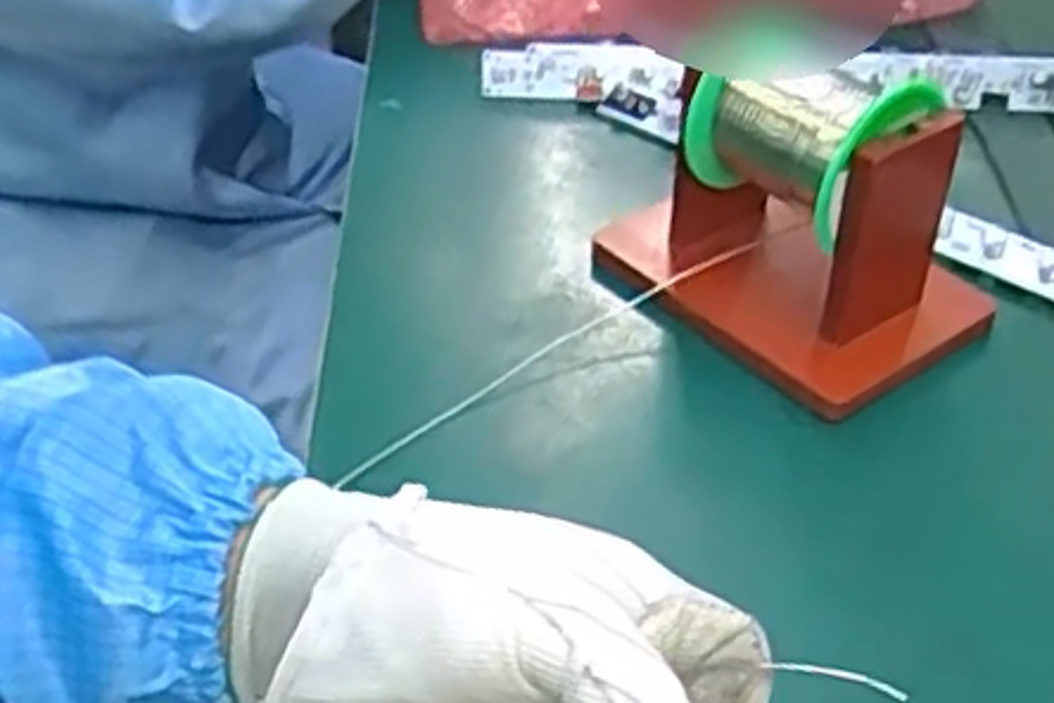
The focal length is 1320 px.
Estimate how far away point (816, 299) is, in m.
0.465
